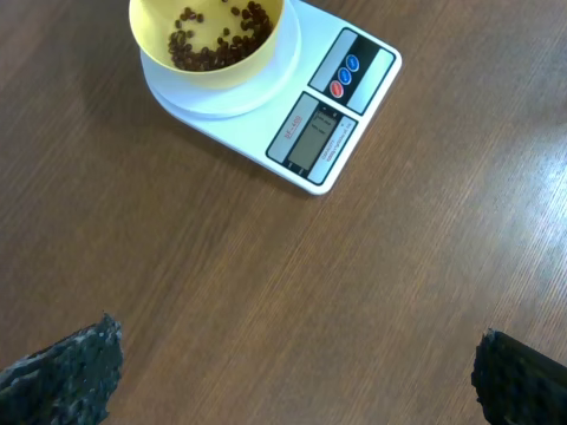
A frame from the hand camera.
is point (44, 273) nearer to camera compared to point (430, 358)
no
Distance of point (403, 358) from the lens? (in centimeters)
30.2
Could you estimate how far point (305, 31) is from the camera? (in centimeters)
34.7
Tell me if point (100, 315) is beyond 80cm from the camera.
no
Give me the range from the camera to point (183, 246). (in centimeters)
34.2
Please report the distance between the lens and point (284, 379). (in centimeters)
30.9
